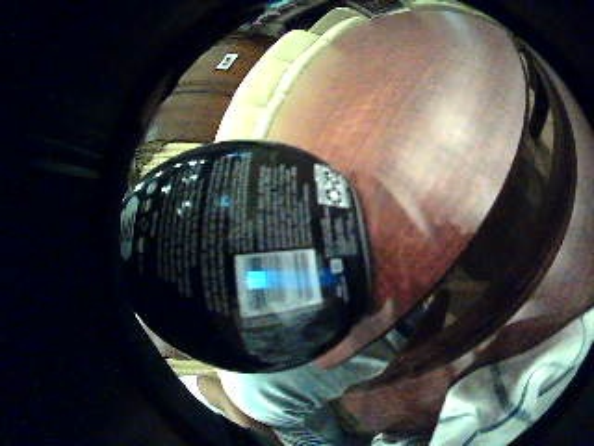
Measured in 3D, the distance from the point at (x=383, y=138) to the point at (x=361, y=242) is 87 millimetres.
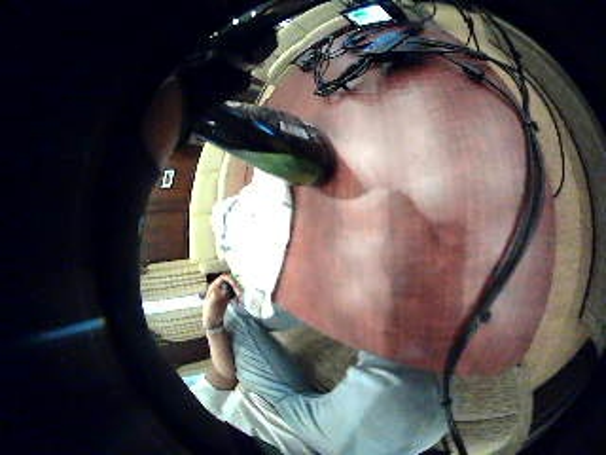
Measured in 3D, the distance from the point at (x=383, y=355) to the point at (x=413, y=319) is 66 millimetres.
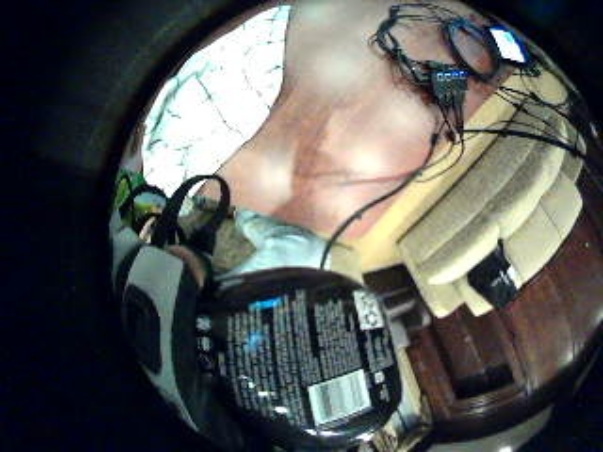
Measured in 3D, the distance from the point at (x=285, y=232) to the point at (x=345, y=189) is 196 millimetres.
